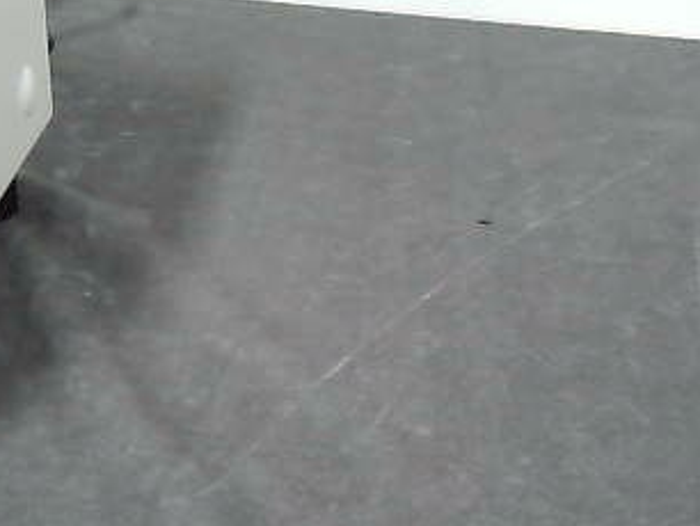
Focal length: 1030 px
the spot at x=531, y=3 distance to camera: 68 cm
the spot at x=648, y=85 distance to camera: 62 cm
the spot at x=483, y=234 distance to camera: 44 cm
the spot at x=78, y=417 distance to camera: 31 cm
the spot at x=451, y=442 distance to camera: 32 cm
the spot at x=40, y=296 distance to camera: 37 cm
